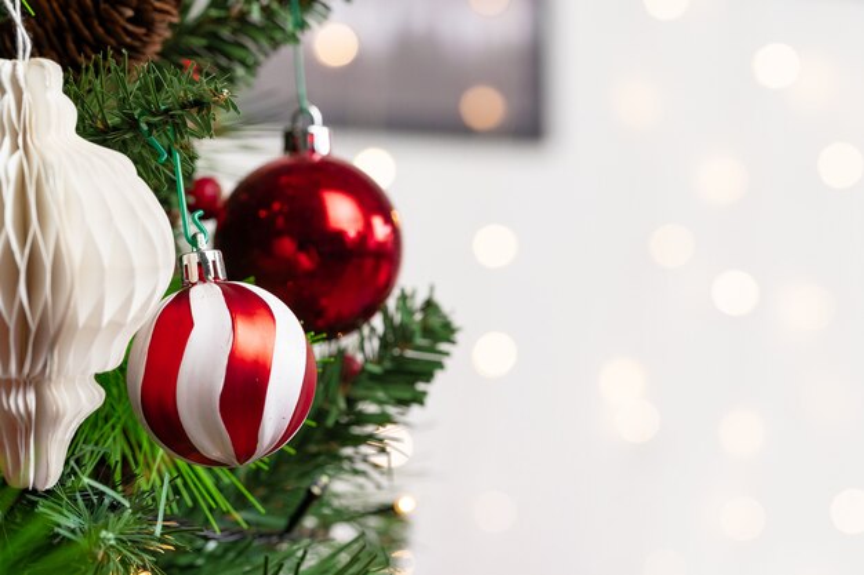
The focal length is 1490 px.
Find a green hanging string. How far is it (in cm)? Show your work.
Location: (181, 190)
Edge pixels: (141, 120), (202, 248)
Span in the image = sqrt((202 - 141)**2 + (248 - 120)**2) = 142 px
True span ~ 4.4 cm
Depth = focal length * true span / span in the image = 1490 * 4.4 / 142 = 46.2 cm
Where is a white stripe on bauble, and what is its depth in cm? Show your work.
Location: (206, 374)
Edge pixels: (206, 283), (207, 457)
Span in the image = sqrt((207 - 206)**2 + (457 - 283)**2) = 174 px
True span ~ 5.1 cm
Depth = focal length * true span / span in the image = 1490 * 5.1 / 174 = 43.7 cm
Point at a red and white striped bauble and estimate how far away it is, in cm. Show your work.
Location: (221, 374)
Edge pixels: (131, 400), (311, 348)
Span in the image = sqrt((311 - 131)**2 + (400 - 348)**2) = 187 px
True span ~ 5.5 cm
Depth = focal length * true span / span in the image = 1490 * 5.5 / 187 = 43.8 cm
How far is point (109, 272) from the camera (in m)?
0.392
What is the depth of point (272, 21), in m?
0.638
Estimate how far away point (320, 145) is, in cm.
63.8
